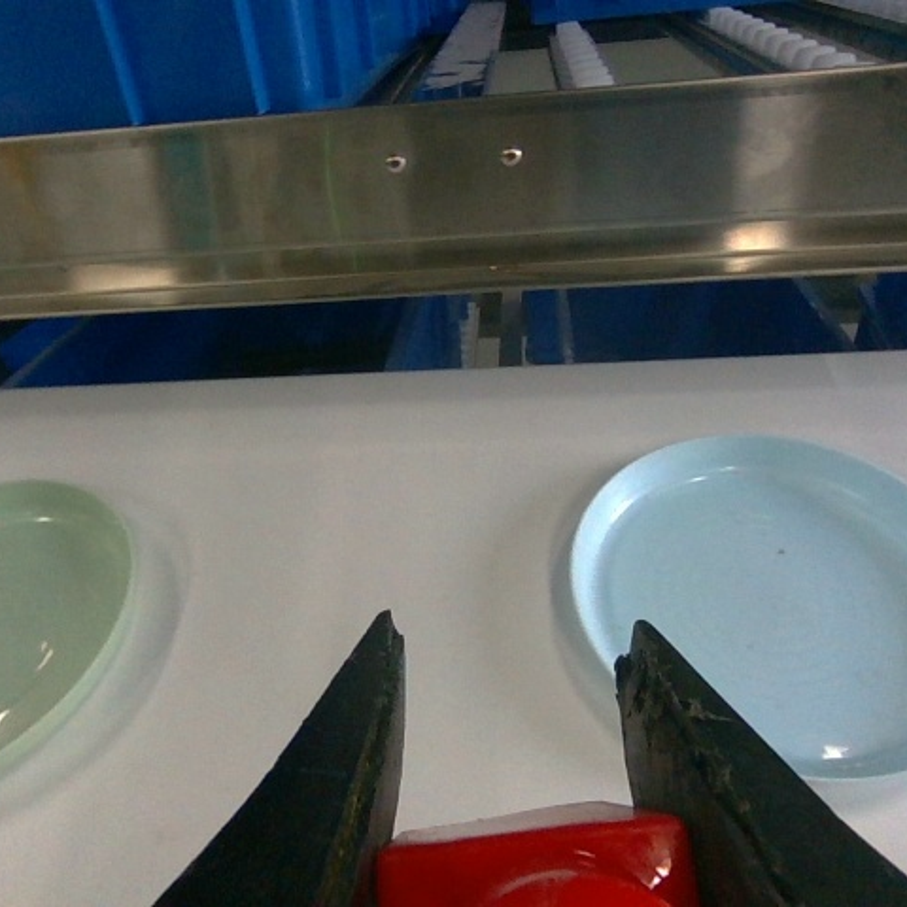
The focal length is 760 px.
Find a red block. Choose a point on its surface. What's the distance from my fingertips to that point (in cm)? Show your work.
Where the fingertips would meet: pixel (507, 639), depth ~ 10.1 cm
Red block: pixel (531, 860), depth ~ 7.0 cm
Ahead = object depth - fingertip depth = 7.0 - 10.1 = -3.1 cm
Right of the fingertips ~ 0.0 cm
Down from the fingertips ~ 1.4 cm
Distance = sqrt(ahead**2 + right**2 + down**2) = sqrt((-3.1)**2 + 0.0**2 + 1.4**2) = 3.4 cm
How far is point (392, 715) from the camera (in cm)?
8.0
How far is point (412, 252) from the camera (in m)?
0.417
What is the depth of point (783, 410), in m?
0.449
